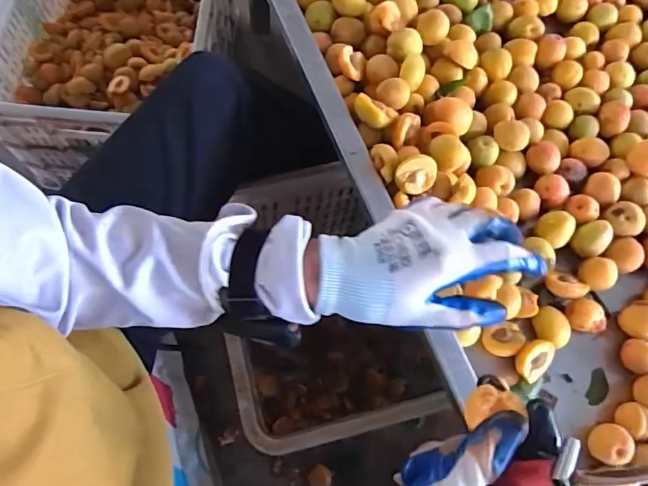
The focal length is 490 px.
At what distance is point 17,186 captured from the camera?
1.134ft

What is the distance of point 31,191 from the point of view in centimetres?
35.2

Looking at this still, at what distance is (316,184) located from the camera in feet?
2.341

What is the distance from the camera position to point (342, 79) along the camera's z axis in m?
0.573

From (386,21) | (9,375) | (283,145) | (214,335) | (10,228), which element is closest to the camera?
(9,375)

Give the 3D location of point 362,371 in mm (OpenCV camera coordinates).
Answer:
(61, 207, 790)

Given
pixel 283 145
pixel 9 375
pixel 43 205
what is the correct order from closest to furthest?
pixel 9 375
pixel 43 205
pixel 283 145

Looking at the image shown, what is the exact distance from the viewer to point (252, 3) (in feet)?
3.447

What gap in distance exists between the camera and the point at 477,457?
0.286m

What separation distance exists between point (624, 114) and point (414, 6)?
284mm

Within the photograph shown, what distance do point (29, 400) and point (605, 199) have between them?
571mm

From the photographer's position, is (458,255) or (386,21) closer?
(458,255)

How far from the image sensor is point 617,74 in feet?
2.022

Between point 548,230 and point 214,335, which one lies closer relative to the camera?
point 548,230

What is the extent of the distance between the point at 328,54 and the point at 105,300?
1.218 ft

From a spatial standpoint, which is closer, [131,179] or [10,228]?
[10,228]

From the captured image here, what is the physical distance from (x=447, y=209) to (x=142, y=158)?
1.079 feet

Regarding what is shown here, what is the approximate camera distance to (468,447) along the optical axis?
0.289 meters

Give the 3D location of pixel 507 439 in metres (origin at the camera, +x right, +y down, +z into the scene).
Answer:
(0.108, 0.115, 0.286)

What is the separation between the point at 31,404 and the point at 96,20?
0.861 metres

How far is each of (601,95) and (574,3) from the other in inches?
5.93

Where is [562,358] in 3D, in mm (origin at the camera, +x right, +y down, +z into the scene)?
(248, 120, 510)

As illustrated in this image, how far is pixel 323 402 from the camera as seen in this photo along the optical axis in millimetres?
756
